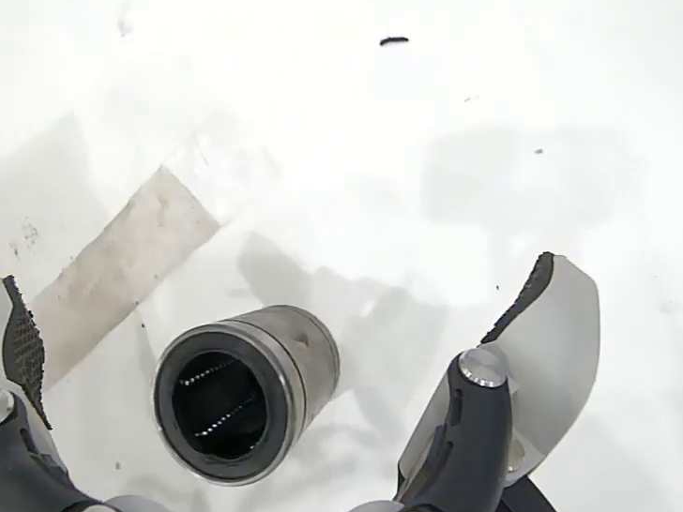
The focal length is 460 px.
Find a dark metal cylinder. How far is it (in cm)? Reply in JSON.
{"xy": [238, 385], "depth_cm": 16.8}
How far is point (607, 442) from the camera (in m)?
0.16
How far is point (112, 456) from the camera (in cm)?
24.0
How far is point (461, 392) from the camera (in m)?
0.08
